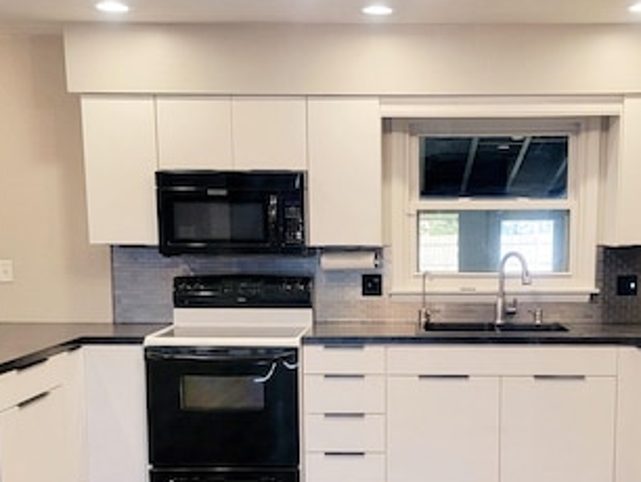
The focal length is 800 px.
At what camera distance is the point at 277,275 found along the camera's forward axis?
4.36 meters

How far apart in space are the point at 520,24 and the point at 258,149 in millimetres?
1426

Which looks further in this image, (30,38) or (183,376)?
(30,38)

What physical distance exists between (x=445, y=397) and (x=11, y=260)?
247cm

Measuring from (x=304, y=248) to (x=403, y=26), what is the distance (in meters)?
1.19

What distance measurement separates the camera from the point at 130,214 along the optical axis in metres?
4.20

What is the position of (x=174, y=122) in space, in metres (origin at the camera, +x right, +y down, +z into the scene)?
(-0.71, -0.57, 4.17)

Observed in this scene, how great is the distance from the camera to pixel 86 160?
422 centimetres

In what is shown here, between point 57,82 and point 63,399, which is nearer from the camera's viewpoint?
point 63,399

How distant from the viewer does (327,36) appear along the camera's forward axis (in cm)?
412

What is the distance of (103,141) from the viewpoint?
4.20 metres

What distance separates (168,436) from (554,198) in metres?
2.40

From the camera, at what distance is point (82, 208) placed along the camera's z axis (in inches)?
178

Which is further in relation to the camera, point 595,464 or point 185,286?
point 185,286

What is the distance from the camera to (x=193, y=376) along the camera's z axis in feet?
12.6

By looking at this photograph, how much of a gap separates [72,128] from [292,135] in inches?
48.3

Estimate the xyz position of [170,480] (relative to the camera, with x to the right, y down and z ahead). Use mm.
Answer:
(-724, 1165, 3863)

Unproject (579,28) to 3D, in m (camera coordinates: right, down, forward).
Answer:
(1.27, -1.03, 4.00)

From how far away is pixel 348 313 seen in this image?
439 centimetres

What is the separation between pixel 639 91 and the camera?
3.96 m

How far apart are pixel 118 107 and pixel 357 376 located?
69.9 inches
